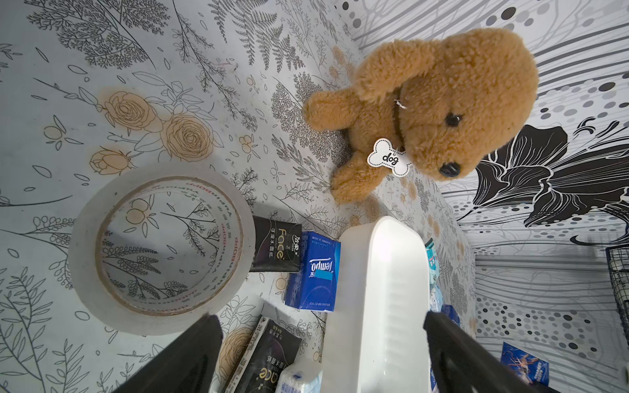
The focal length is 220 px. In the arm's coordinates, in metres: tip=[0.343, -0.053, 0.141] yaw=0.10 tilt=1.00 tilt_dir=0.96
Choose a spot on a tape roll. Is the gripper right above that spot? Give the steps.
Tape roll: at (160, 251)
Where the gripper would land: (230, 295)
Offset right in the image ≈ -0.036 m
Offset up in the image ≈ 0.029 m
Image right, in the arm's axes = (cos(yaw), sin(yaw)) = (cos(0.10), sin(0.10)) = (0.995, 0.100)
Image up, in the arm's axes = (-sin(yaw), cos(yaw)) = (-0.100, 0.995)
Move = offset right · image right + offset up · image up = -0.036 · (0.995, 0.100) + 0.029 · (-0.100, 0.995) = (-0.039, 0.025) m
Goal = tip + move = (0.343, -0.053) + (-0.039, 0.025) = (0.304, -0.028) m
Length of the move = √((-0.039)² + 0.025²) = 0.046 m
Lined up (within 0.02 m)? 0.046 ≥ 0.02, so no
